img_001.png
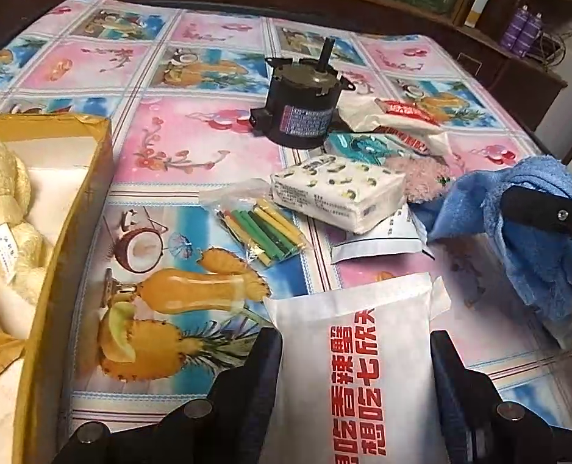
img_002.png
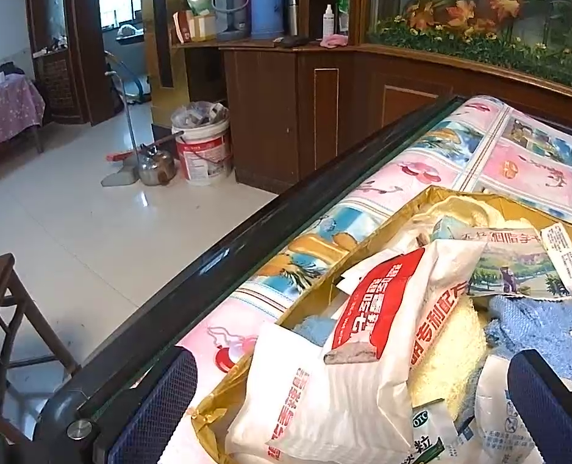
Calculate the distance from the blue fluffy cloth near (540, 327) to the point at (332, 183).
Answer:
about 27.1 cm
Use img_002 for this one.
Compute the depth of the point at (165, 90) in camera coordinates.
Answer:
about 205.2 cm
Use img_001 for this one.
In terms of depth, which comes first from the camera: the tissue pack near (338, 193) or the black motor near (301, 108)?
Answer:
the tissue pack
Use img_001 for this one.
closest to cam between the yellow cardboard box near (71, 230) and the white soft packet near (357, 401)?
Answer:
the white soft packet
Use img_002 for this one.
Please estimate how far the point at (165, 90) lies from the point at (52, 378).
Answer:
about 166.6 cm
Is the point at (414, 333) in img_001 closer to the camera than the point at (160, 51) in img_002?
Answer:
yes
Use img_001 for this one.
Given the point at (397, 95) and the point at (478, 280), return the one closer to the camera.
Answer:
the point at (478, 280)
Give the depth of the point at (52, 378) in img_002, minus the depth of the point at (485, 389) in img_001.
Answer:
91.7 cm
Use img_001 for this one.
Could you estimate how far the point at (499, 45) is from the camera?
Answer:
about 120.8 cm
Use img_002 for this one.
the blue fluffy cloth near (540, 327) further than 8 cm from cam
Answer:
yes
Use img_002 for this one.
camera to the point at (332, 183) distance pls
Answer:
about 39.3 cm
